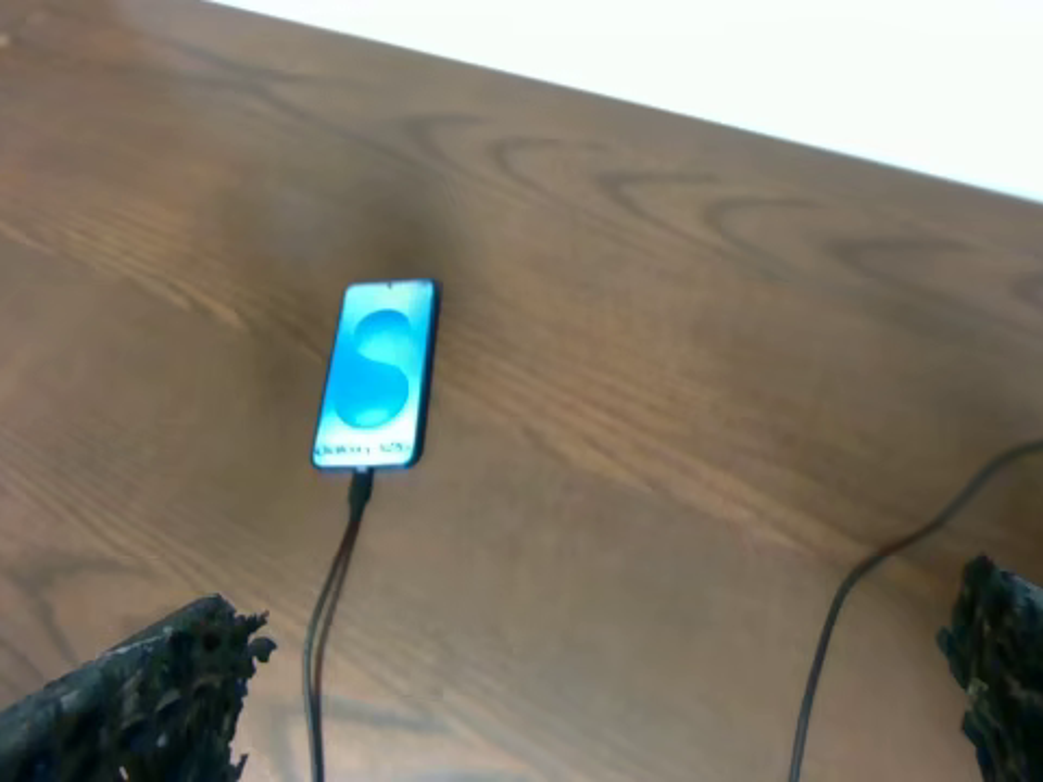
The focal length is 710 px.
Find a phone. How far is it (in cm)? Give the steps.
Location: (372, 422)
Endpoints: (328, 369), (428, 380)
Apparent size = √((428 − 328)² + (380 − 369)²) = 101 px
True size ≈ 7.7 cm
Depth = focal length × true size / apparent size = 710 × 7.7 / 101 = 54.1 cm
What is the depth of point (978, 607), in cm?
8.8
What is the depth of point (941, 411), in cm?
47.6
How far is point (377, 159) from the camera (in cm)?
63.5
